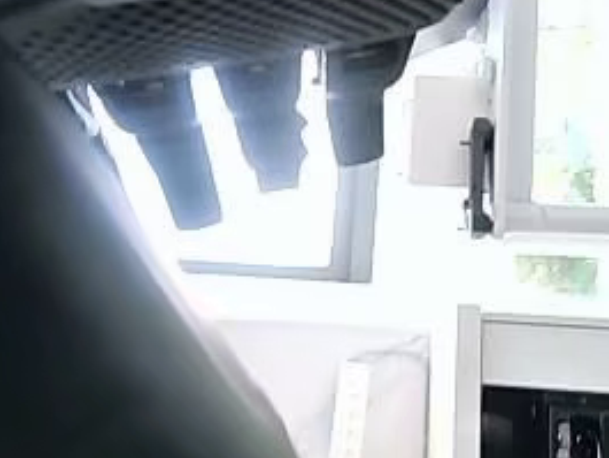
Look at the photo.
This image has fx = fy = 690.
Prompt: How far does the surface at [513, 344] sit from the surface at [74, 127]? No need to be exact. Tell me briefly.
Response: Somewhere around 104 centimeters.

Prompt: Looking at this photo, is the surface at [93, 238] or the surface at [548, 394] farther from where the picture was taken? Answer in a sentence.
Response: My answer is the surface at [548, 394].

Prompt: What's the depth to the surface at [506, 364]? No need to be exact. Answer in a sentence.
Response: It's roughly 103 centimeters from the lens.

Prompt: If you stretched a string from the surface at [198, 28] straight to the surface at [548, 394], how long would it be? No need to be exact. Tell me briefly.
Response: Close to 104 centimeters.

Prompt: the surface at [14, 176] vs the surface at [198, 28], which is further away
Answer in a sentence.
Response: The surface at [198, 28] is farther.

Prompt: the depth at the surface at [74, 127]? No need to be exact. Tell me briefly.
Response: About 7 centimeters.

